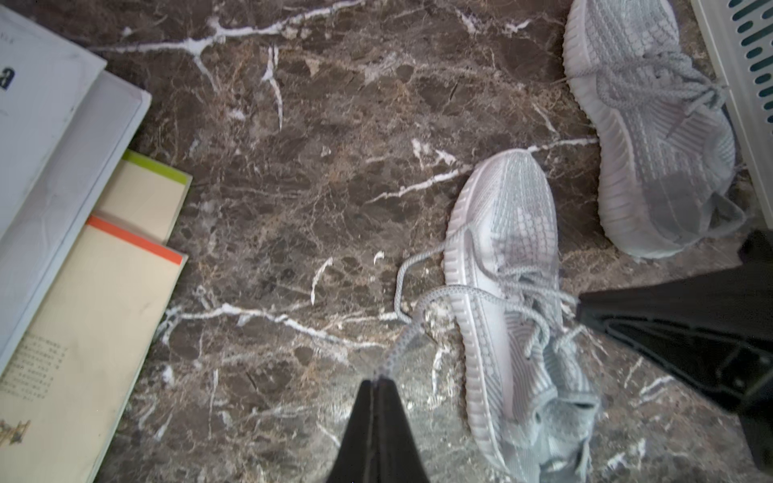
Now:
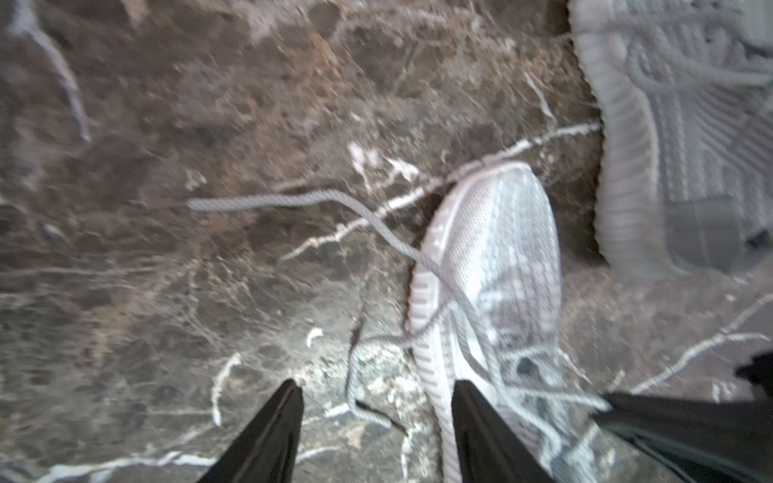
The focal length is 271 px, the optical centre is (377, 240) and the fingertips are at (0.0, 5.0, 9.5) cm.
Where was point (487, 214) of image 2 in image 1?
[498, 178]
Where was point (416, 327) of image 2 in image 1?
[448, 256]
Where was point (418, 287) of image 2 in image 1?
[451, 229]
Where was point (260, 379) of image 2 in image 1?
[342, 279]
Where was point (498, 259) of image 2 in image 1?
[506, 210]
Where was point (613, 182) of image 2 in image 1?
[607, 177]
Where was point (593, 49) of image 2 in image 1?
[582, 87]
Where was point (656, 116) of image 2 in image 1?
[627, 125]
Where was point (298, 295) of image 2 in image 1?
[372, 227]
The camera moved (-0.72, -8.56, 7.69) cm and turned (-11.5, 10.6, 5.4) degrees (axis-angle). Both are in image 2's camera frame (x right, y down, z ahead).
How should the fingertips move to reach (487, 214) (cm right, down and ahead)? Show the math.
Same point in image 1: (498, 178)
Lens distortion: small
Corrected for the turn = (498, 178) rotated by (11.5, -10.6, -5.4) degrees = (439, 114)
Parallax in y = 114 − 214 = -100 px
Pixels from centre = 114 − 240 = -126 px
Depth = (focal length × move down − pixels from centre × move ahead) ÷ parallax = (271 × (-8.56) − (-126) × 7.69) ÷ (-100) = (-2319.76 − (-968.94)) ÷ (-100) = -1350.82 ÷ (-100) = 13.5 cm
Right of the camera = (x − centre x) × depth ÷ focal length = (487 − 377) × 13.5 ÷ 271 = 5.5 cm
Down from the camera = (y − centre y) × depth ÷ focal length = (214 − 240) × 13.5 ÷ 271 = -1.3 cm
Offset = (right, down, depth) − fingertips = (5.5, -1.3, 13.5) − (0.0, 5.0, 9.5) = (5.5, -6.3, 4.0) cm
Between the fingers? no
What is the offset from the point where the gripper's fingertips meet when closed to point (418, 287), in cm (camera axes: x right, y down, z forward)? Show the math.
Same point in image 1: (451, 229)
Lens distortion: small
Corrected for the turn = (451, 229) rotated by (11.5, -10.6, -5.4) degrees = (397, 170)
Parallax in y = 170 − 287 = -117 px
Pixels from centre = 170 − 240 = -70 px
Depth = (focal length × move down − pixels from centre × move ahead) ÷ parallax = (271 × (-8.56) − (-70) × 7.69) ÷ (-117) = (-2319.76 − (-538.3)) ÷ (-117) = -1781.46 ÷ (-117) = 15.2 cm
Right of the camera = (x − centre x) × depth ÷ focal length = (418 − 377) × 15.2 ÷ 271 = 2.3 cm
Down from the camera = (y − centre y) × depth ÷ focal length = (287 − 240) × 15.2 ÷ 271 = 2.6 cm
Offset = (right, down, depth) − fingertips = (2.3, 2.6, 15.2) − (0.0, 5.0, 9.5) = (2.3, -2.4, 5.7) cm
Between the fingers? no
